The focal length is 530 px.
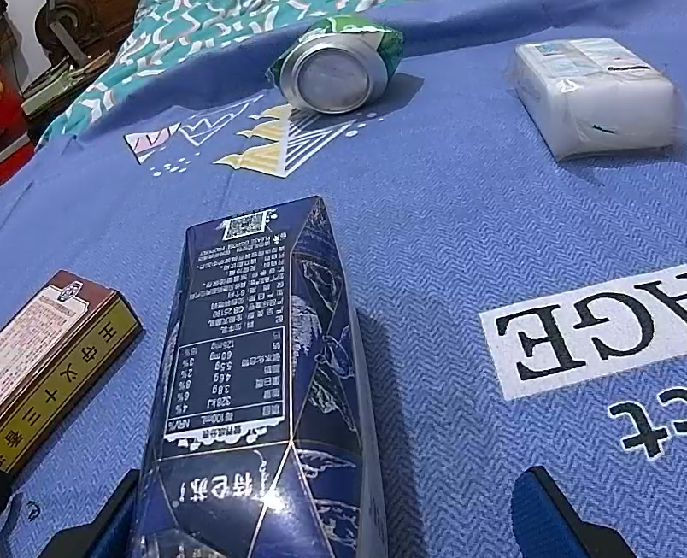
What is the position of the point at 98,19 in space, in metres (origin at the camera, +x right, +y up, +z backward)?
(-0.969, 1.083, -1.789)

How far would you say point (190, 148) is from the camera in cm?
38.3

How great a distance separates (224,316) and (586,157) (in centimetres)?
17.8

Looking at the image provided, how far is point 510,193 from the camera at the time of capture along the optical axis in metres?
0.21

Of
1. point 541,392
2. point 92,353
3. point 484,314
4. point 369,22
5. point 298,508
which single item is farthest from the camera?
point 369,22

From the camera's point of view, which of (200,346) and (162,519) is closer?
(162,519)

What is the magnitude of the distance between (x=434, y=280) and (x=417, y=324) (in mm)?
21

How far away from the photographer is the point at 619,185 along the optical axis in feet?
0.63

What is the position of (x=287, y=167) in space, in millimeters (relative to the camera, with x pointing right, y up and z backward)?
(-31, 62, -288)

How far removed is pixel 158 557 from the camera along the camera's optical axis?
74 millimetres

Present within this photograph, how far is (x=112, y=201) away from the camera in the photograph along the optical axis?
0.35m

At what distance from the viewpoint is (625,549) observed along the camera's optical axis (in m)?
0.07

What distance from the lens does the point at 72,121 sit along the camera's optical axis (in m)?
0.60

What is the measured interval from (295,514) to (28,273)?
0.31m

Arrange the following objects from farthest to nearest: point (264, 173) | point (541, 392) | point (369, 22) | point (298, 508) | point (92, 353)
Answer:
point (369, 22) > point (264, 173) > point (92, 353) > point (541, 392) > point (298, 508)

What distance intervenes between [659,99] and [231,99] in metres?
0.37

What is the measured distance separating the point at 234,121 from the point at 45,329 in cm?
25.5

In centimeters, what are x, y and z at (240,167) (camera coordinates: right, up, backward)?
(-6.1, 6.8, -30.9)

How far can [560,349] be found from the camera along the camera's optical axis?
0.14 metres

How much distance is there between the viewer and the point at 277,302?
11.6 centimetres

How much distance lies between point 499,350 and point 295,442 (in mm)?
82

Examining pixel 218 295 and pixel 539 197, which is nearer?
pixel 218 295

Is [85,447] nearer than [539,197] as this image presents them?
Yes
